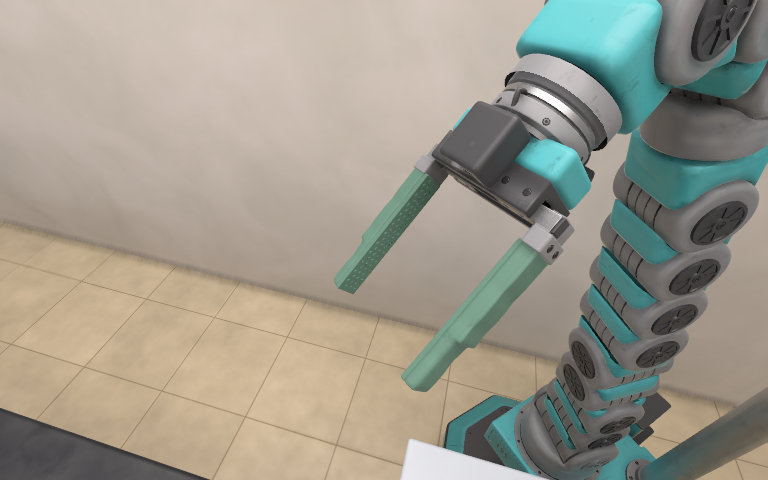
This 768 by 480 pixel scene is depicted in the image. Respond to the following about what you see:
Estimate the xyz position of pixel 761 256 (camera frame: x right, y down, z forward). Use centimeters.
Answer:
(98.3, 4.3, 101.4)

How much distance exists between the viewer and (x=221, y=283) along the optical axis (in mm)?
1717

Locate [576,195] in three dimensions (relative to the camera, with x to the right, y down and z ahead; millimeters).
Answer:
(104, -24, 211)

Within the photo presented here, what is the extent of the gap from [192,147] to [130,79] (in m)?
0.25

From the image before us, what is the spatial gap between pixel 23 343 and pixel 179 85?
117.3 centimetres

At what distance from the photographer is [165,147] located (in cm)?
131.0

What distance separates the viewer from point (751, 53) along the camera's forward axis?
0.738 ft

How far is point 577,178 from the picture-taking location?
0.20 m

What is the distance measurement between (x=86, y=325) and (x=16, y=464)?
1.25 m

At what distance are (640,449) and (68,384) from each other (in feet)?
5.67

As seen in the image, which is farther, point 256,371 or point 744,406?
point 256,371

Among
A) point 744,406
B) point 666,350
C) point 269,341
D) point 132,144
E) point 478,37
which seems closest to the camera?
point 666,350

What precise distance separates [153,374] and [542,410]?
1.31 metres

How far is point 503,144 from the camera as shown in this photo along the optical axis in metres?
0.20

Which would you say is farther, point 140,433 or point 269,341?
point 269,341

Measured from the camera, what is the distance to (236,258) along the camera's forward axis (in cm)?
161.9

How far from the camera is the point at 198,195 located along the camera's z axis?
1.43 metres

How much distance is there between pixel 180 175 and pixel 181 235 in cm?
33.5

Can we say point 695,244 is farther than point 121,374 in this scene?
No

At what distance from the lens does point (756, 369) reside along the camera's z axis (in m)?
1.28

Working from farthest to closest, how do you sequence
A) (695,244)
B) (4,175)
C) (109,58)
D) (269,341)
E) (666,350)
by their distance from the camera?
(4,175)
(269,341)
(109,58)
(666,350)
(695,244)

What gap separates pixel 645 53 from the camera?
0.619 ft

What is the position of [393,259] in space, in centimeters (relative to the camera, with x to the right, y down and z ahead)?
(3.4, 6.9, 137.9)
